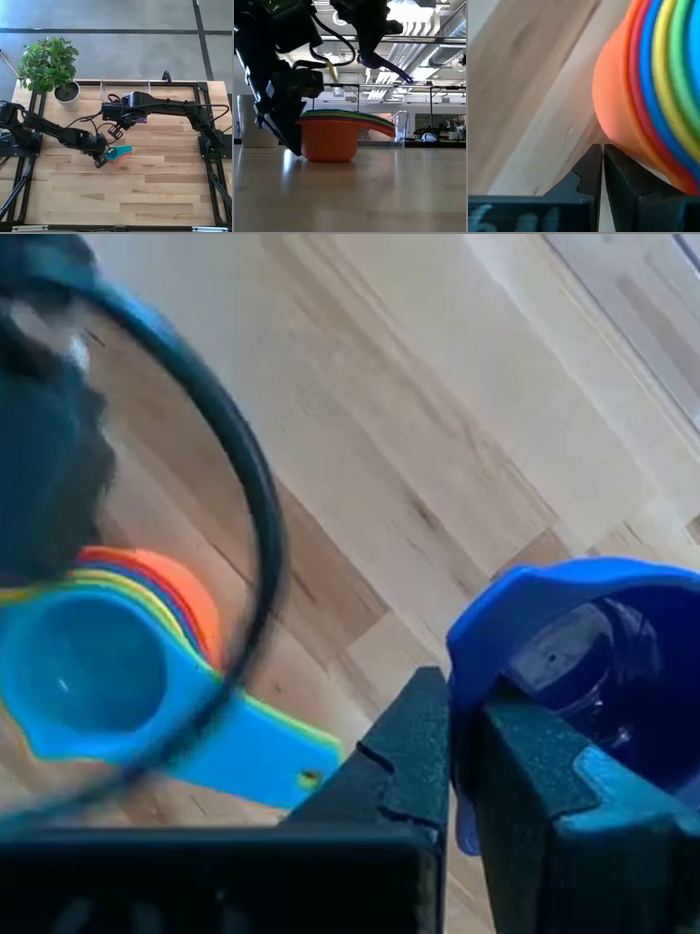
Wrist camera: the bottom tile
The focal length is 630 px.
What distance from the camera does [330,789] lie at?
6.4 cm

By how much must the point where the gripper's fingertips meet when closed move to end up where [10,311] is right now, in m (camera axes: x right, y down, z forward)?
(-0.120, -0.101, 0.088)

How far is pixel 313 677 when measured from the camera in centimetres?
30.5

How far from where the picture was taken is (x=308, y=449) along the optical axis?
11.57 inches

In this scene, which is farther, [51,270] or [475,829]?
[51,270]

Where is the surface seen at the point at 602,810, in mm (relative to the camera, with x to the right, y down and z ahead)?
(24, 22, 59)

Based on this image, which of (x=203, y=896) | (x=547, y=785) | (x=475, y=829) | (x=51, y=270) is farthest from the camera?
(x=51, y=270)

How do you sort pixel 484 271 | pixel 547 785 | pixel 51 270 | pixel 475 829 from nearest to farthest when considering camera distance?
pixel 547 785 → pixel 475 829 → pixel 51 270 → pixel 484 271

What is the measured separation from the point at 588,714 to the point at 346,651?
0.189 meters

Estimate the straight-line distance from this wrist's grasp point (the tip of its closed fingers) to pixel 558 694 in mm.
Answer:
25

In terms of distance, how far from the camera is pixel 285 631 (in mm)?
303

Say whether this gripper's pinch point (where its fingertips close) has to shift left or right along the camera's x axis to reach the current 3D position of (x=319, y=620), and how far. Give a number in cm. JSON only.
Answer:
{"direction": "left", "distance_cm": 3.3}

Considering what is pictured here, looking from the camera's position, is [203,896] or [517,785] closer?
[203,896]

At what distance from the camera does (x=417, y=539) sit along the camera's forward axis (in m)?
0.298

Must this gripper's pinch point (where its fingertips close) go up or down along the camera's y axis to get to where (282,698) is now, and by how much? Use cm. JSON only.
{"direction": "down", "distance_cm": 3.6}

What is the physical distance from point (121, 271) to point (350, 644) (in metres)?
0.197

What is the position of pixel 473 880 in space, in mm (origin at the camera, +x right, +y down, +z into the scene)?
(63, 151, 316)

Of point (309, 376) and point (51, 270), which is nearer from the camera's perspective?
point (51, 270)

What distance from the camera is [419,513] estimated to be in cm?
29.7

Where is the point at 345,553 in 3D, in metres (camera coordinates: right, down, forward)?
(-0.002, -0.014, 0.299)

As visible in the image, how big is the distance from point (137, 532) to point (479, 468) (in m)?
0.162

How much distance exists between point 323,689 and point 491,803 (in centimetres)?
22.8

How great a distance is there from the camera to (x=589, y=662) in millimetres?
119

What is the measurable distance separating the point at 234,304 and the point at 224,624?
0.477 feet

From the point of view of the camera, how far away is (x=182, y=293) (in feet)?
0.942

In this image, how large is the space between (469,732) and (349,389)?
23.1cm

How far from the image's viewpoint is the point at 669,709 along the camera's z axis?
0.381 feet
